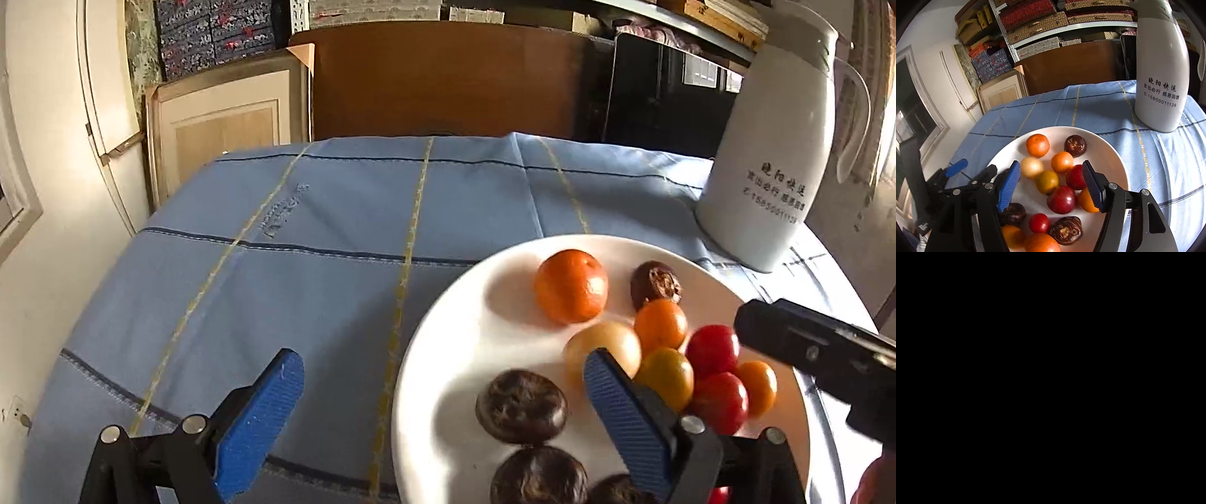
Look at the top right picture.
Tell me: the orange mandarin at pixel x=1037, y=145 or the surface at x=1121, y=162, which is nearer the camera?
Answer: the surface at x=1121, y=162
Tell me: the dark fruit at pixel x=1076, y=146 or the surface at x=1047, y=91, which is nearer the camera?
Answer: the dark fruit at pixel x=1076, y=146
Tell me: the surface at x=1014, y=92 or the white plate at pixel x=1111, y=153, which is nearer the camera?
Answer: the white plate at pixel x=1111, y=153
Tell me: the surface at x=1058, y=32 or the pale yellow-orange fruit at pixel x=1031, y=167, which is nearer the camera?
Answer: the pale yellow-orange fruit at pixel x=1031, y=167
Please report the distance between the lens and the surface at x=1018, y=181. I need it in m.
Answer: 0.207m
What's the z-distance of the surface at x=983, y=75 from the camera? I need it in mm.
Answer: 1155mm
